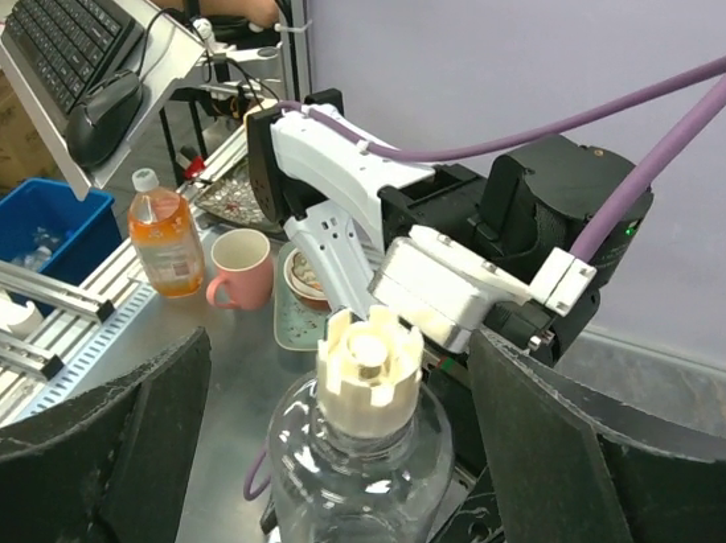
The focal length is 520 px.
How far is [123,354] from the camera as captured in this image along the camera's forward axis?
0.720 m

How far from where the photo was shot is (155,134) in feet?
7.938

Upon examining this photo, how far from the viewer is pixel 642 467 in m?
0.065

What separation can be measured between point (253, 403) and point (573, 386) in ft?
2.018

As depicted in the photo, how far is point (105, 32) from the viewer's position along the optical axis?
21.27 inches

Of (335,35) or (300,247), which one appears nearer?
(300,247)

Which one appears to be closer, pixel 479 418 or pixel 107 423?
pixel 107 423

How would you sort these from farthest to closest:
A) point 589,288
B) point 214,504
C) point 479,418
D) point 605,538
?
1. point 214,504
2. point 589,288
3. point 479,418
4. point 605,538

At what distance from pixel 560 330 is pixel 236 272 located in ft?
1.652

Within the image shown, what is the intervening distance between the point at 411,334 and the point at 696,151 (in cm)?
57.0

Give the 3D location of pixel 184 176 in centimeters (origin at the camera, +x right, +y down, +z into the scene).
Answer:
(-35.1, -18.7, 100.3)

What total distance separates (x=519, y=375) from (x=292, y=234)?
44.5 centimetres

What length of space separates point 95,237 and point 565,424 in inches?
62.53

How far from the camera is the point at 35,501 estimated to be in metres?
0.063

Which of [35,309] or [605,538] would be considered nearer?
[605,538]

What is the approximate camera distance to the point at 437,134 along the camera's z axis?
0.686 metres

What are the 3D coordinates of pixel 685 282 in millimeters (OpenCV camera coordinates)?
(430, 14, 697)

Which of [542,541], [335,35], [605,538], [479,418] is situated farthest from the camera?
[335,35]

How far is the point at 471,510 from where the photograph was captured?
0.685 ft

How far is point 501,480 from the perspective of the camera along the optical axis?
0.121m

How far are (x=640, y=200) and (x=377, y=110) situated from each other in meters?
0.522

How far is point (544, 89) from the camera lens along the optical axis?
59.3 centimetres

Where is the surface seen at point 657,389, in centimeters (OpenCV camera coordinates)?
(38.9, 15.6, 68.9)
